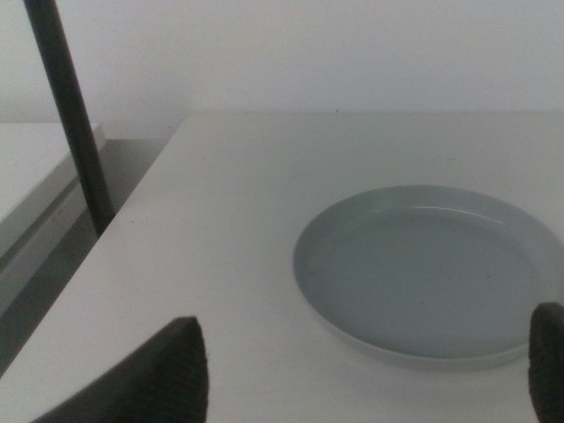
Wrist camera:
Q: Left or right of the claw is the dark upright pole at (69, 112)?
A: left
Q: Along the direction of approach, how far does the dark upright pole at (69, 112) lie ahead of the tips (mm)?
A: 289 mm
